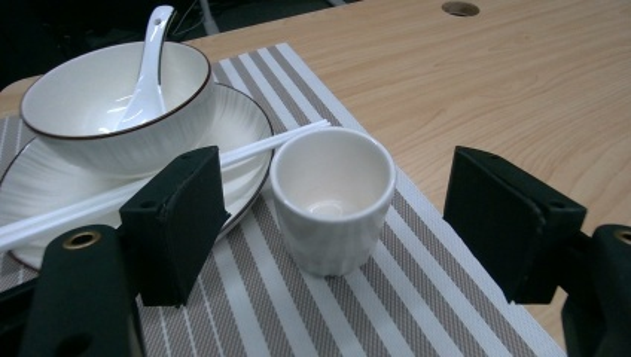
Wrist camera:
Give your best guess for how wide the small white cup at (334, 171) is. Tell me briefly.
My estimate is 5.5 centimeters.
Give me the longest visible dimension of the small white cup at (334, 171). Tell me briefly.
It's 8.6 centimeters long.
Estimate the distance that separates the small white cup at (334, 171) and the plate at (45, 183). Tell me briefly.
Straight line: 20.8 centimeters.
